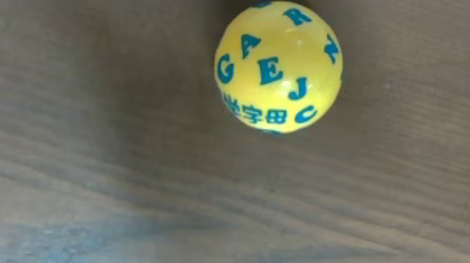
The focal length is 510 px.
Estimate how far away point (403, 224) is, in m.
0.30
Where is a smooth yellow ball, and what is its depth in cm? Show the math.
Pixel: (277, 59)
Endpoints: (278, 2), (278, 131)
Size in pixels = 131 - 2 = 129 px
Actual size ~ 6.2 cm
Depth = focal length * actual size / size in pixels = 510 * 6.2 / 129 = 24.5 cm
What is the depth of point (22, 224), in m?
0.25
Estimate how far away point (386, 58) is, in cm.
31.6
